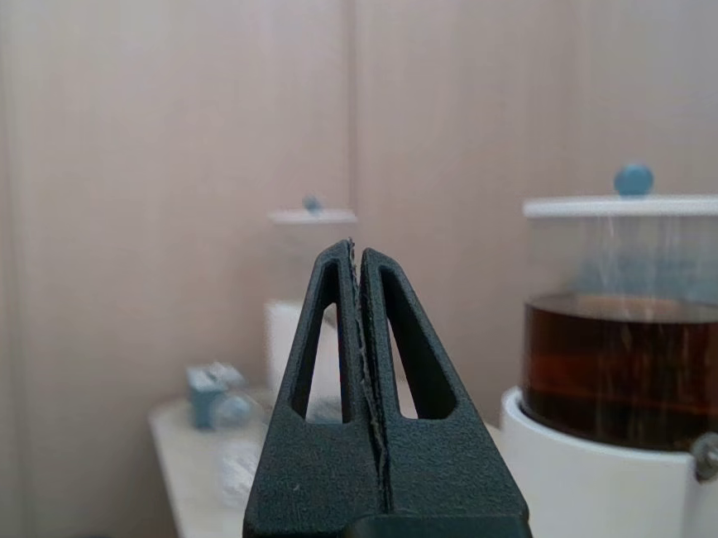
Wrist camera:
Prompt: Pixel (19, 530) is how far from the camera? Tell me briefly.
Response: It's roughly 1.27 m from the lens.

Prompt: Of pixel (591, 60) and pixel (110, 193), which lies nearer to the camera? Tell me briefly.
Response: Pixel (110, 193).

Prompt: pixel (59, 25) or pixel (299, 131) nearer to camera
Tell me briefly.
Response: Pixel (59, 25), by the look of it.

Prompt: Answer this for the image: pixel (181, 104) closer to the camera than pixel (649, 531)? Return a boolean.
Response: false

